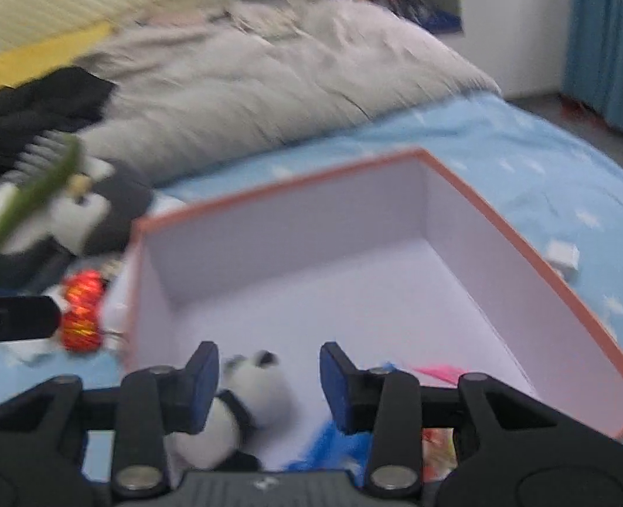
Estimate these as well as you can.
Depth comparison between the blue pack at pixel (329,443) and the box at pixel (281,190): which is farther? The box
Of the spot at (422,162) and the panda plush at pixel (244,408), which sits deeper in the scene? The spot at (422,162)
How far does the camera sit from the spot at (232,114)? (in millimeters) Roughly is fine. 656mm
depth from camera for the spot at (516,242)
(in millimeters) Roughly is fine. 324mm
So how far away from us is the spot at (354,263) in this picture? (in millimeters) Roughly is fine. 495mm
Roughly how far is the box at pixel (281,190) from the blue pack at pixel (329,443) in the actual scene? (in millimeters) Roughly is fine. 251mm
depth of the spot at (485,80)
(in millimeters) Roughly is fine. 863mm
